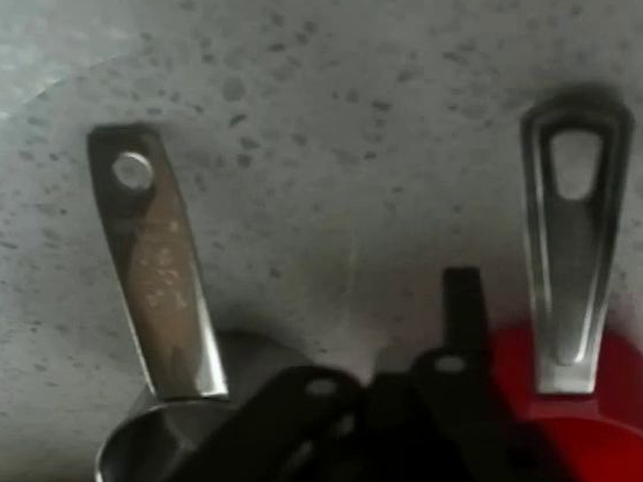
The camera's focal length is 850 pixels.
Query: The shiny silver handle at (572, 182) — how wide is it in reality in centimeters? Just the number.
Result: 1.7
